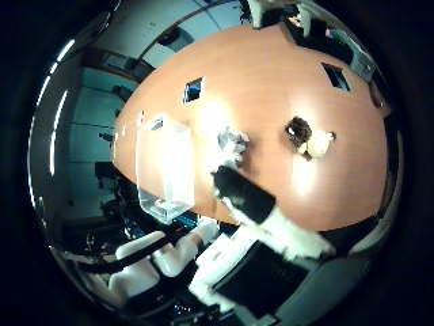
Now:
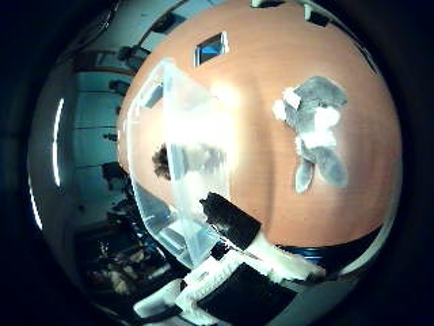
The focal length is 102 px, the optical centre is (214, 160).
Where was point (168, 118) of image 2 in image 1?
[164, 146]
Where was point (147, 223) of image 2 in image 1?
[142, 203]
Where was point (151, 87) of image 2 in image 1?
[155, 121]
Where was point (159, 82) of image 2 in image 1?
[160, 120]
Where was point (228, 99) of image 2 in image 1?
[197, 132]
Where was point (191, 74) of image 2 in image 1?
[181, 108]
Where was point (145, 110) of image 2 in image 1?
[150, 131]
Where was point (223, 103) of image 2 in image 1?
[194, 134]
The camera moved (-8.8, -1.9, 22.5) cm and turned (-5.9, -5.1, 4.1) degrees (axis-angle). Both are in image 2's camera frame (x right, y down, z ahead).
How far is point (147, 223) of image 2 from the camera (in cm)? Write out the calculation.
Same point in image 1: (142, 203)
Lens distortion: too large to triangulate
Depth by eye ≈ 30.0 cm
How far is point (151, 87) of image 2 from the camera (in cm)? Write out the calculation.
Same point in image 1: (155, 121)
Lens distortion: too large to triangulate
Depth by eye ≈ 19.7 cm
